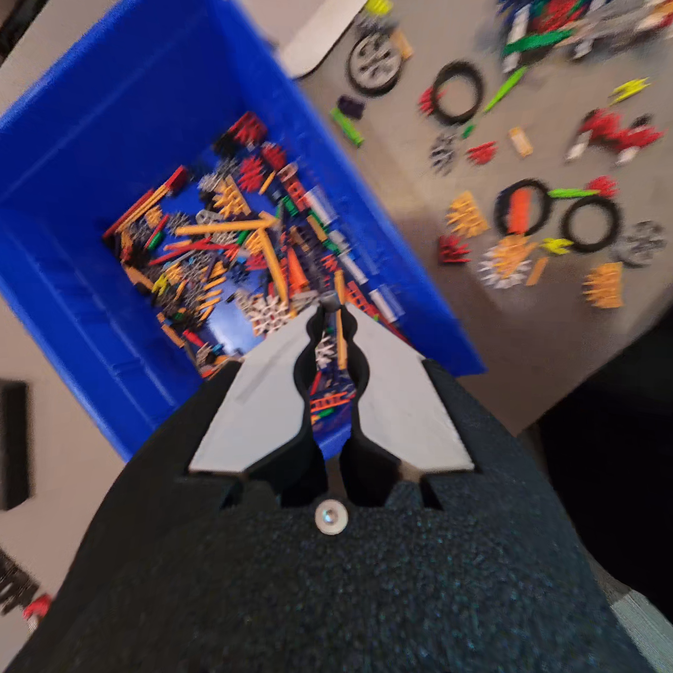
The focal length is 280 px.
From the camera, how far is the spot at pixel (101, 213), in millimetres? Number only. 246
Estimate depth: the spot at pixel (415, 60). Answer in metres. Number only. 0.237
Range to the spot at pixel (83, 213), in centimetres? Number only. 23.6
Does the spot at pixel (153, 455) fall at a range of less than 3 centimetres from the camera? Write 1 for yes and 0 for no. 0
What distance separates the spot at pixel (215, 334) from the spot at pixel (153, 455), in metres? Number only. 0.217
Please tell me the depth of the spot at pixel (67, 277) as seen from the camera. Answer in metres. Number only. 0.213
